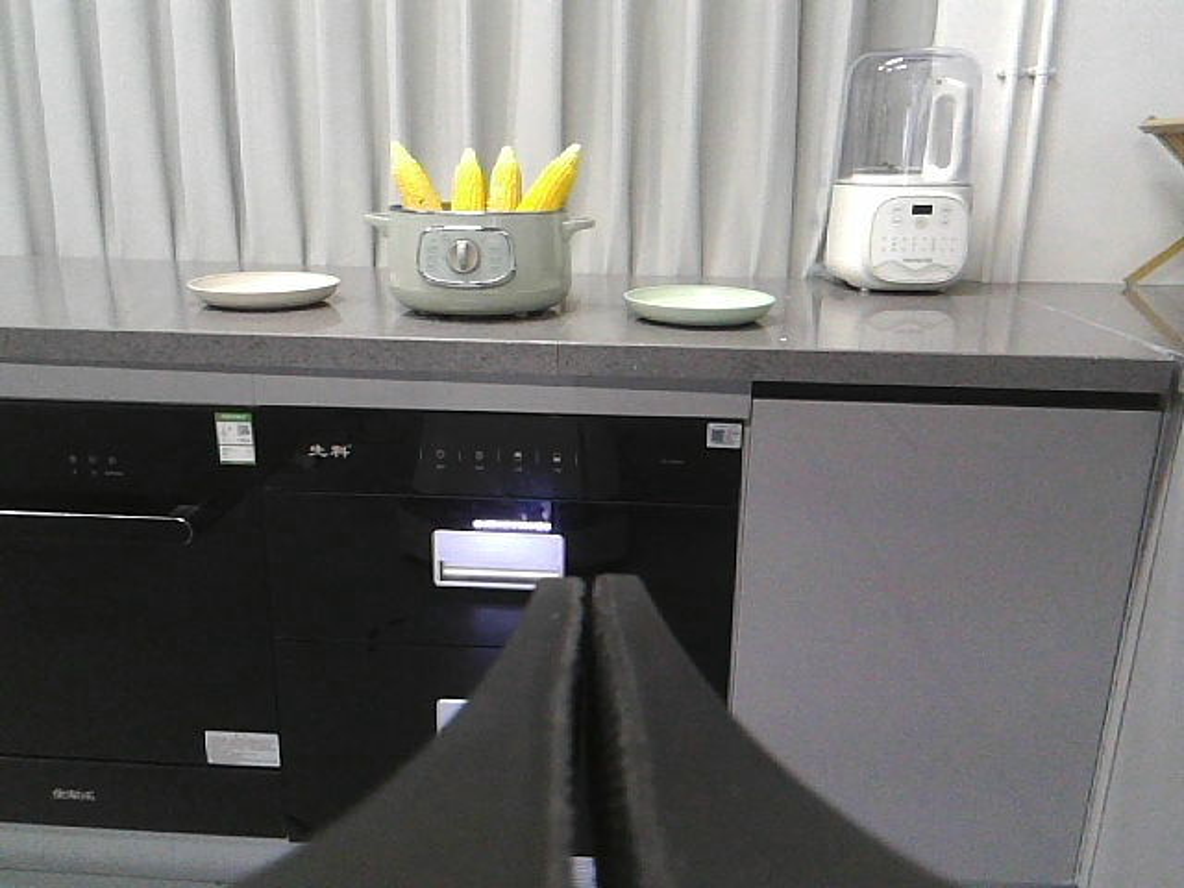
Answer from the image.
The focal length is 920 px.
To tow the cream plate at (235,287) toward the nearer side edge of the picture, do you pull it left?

yes

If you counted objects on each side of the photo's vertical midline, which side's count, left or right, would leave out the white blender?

left

